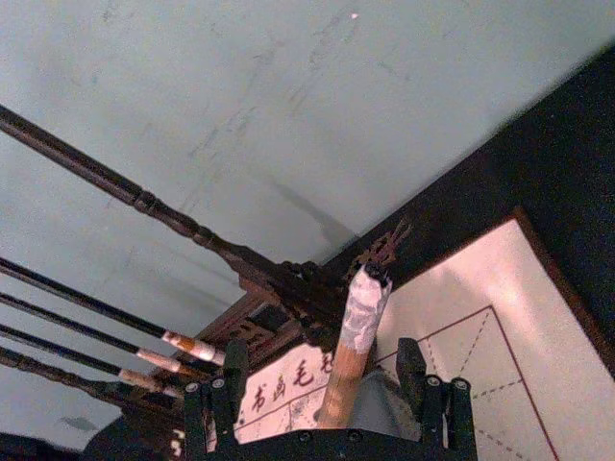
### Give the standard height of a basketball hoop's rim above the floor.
10 feet (about 3.05 m)

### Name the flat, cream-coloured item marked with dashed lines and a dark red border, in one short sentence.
It is a calligraphy practice sheet.

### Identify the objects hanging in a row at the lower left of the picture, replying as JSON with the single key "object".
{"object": "brushes"}

### Of the two, pixel (224, 283) and pixel (143, 132), which is closest to the camera? Format: JSON
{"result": "pixel (143, 132)"}

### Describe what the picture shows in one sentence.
A black gripper is around an upright stick with a brown lower part and a pale patterned upper part, near a dark stand with hanging brushes and a sheet with Chinese characters.

### Could you estimate how far the handle near (357, 318) is from the camera, in cm? Format: JSON
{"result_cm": 14.2}

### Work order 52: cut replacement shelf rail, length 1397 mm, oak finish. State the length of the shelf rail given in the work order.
1397 mm

### Where along the depth axis is pixel (595, 235), counting from the camera, in cm? Format: JSON
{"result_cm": 21.8}

